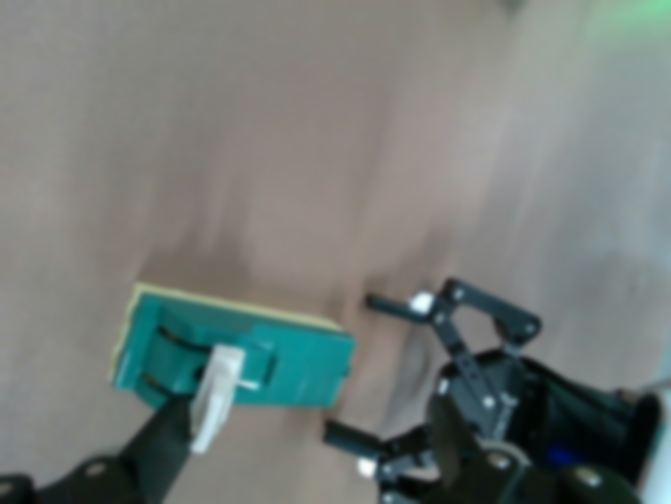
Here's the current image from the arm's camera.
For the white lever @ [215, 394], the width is 1.3 cm.
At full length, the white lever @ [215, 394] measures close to 3.8 cm.
